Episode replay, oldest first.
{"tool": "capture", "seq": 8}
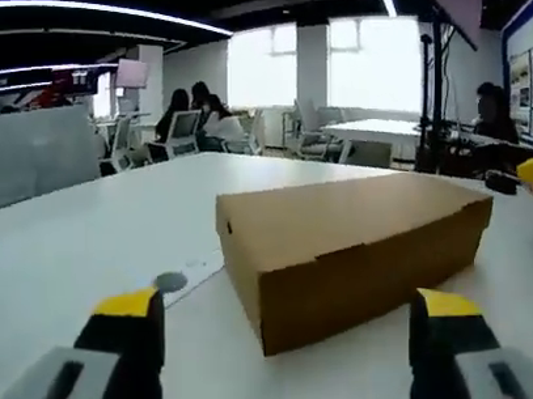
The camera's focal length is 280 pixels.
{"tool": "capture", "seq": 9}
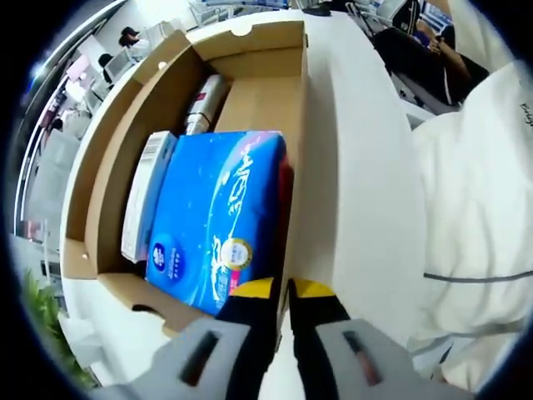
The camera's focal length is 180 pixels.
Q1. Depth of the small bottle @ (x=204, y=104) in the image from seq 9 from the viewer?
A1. approximately 17.5 centimeters

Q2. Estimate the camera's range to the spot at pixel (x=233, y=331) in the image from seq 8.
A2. approximately 23.0 centimeters

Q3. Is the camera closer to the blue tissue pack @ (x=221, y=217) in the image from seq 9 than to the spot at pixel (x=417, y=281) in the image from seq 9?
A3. yep

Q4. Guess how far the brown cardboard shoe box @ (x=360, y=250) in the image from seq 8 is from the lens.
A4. approximately 18.8 centimeters

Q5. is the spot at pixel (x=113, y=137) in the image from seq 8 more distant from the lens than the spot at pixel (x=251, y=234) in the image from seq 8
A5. yep

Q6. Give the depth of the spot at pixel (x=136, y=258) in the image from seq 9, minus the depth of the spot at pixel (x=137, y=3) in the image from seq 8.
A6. -301.0 centimeters

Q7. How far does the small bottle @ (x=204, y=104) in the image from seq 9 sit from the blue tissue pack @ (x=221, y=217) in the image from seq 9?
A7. approximately 15.6 centimeters

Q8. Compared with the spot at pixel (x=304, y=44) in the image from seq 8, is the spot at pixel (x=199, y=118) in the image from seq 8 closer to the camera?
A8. yep

